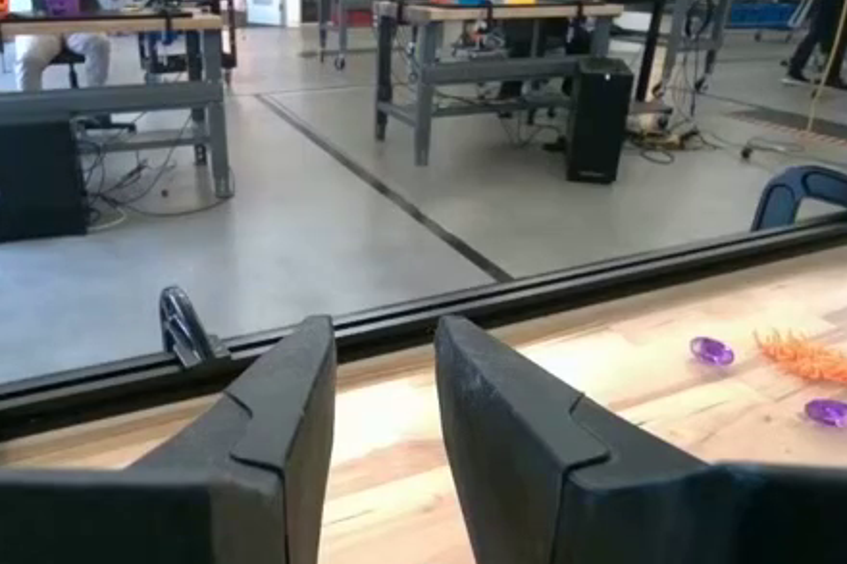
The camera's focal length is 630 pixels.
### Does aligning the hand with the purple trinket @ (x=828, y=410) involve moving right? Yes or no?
Yes

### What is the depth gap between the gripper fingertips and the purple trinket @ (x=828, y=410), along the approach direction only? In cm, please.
18.7

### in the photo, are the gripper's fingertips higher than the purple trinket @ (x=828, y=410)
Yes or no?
Yes

